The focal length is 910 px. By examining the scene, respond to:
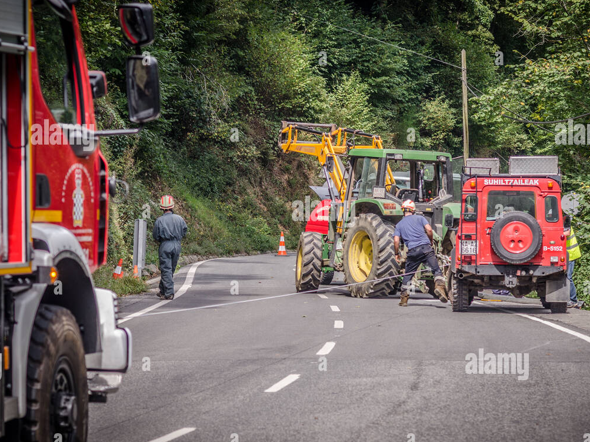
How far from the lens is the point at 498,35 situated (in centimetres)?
6598

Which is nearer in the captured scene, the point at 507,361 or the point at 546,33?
the point at 507,361

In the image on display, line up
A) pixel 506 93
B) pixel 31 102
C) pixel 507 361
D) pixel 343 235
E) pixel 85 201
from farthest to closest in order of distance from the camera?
pixel 506 93
pixel 343 235
pixel 507 361
pixel 85 201
pixel 31 102

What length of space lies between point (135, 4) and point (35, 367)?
264 centimetres

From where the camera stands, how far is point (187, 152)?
39.5 metres

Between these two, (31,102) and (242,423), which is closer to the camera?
(31,102)

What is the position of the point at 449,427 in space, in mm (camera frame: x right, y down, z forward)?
(1200, 1606, 7032)

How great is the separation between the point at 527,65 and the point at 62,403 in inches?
1088

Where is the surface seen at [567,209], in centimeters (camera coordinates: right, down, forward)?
(549, -23, 1822)

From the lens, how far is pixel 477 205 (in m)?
16.9

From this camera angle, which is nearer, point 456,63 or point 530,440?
point 530,440

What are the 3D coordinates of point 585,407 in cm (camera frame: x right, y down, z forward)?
(253, 162, 784)

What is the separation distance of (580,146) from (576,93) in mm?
1777

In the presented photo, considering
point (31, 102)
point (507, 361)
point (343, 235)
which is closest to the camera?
point (31, 102)

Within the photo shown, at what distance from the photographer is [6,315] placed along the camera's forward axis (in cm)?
447

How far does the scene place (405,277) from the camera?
1741 cm

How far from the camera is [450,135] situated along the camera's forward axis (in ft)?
192

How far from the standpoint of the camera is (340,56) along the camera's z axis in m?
51.2

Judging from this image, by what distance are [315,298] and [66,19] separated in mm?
13051

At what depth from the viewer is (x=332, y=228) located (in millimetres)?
20906

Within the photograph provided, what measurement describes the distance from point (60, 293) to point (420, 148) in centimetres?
5156

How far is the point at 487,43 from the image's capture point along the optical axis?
62034 mm

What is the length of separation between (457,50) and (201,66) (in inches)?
1035
